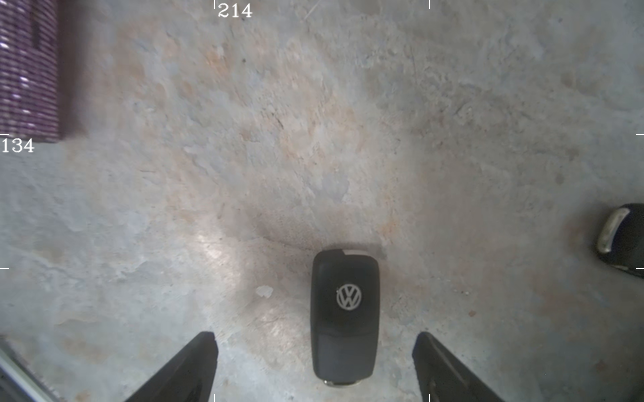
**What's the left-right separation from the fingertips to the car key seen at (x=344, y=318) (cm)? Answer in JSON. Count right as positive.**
{"right_cm": 1.4}

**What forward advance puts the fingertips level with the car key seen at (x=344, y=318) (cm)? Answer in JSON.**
{"value_cm": 1.4}

